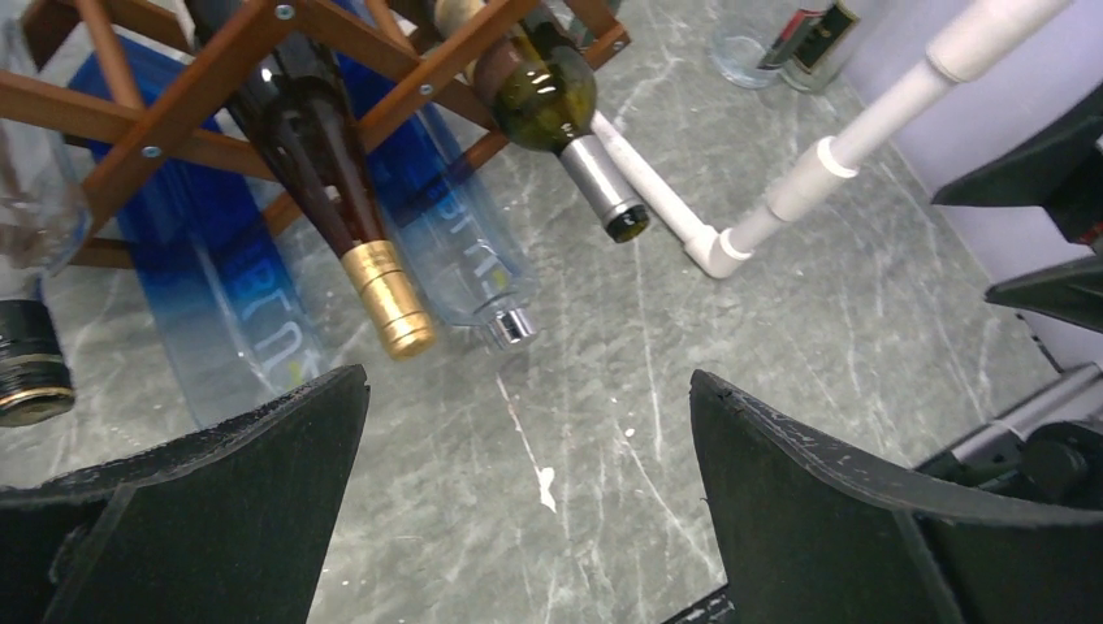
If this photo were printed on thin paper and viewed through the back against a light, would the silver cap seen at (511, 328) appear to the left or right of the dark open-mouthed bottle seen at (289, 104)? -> left
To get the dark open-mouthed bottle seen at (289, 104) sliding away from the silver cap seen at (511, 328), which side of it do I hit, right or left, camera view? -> right
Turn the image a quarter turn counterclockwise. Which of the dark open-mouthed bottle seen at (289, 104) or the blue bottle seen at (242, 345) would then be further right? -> the blue bottle
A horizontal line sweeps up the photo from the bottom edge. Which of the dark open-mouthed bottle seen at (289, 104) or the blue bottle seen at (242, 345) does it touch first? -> the blue bottle
